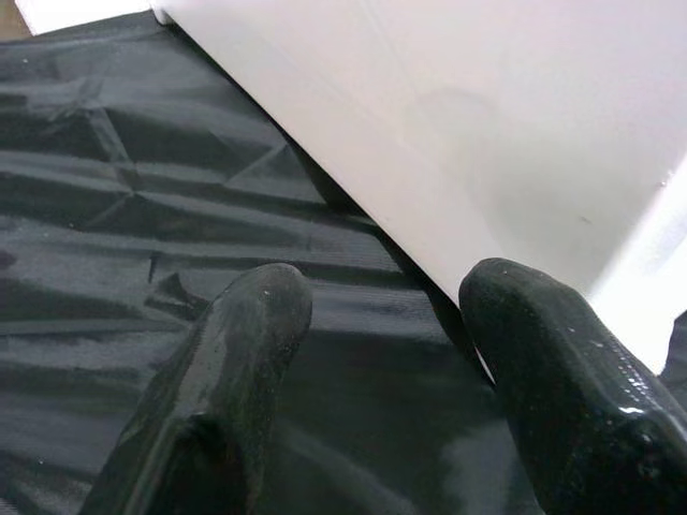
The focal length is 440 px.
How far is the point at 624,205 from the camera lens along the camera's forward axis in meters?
0.10

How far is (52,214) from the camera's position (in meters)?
0.24

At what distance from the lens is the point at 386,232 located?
221 mm

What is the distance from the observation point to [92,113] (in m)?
0.31

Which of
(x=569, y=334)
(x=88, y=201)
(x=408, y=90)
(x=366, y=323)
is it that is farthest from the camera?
(x=88, y=201)

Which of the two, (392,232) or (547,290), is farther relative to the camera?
(392,232)

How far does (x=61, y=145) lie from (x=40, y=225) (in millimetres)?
77

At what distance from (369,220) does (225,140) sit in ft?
0.39

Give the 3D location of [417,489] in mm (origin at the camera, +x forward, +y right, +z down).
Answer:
(146, 24, 78)

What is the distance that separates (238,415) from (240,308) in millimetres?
19

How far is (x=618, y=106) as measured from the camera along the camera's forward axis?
0.09 m

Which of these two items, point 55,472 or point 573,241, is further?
point 55,472

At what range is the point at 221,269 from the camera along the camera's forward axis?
0.700 feet

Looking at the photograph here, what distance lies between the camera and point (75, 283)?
20.9 cm

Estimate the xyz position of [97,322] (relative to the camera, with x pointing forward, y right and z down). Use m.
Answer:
(0.194, -0.110, 0.029)

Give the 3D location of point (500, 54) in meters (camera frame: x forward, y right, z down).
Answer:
(0.113, 0.041, -0.053)

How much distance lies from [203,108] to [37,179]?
4.47 inches

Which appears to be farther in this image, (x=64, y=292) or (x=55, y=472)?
(x=64, y=292)

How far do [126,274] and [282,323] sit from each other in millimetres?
162

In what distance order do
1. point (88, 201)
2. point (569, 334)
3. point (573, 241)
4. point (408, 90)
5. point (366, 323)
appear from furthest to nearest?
point (88, 201), point (366, 323), point (408, 90), point (573, 241), point (569, 334)

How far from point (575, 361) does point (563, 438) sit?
0.037 ft

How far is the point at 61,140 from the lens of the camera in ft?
0.95

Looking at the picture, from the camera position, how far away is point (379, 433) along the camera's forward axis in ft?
0.52
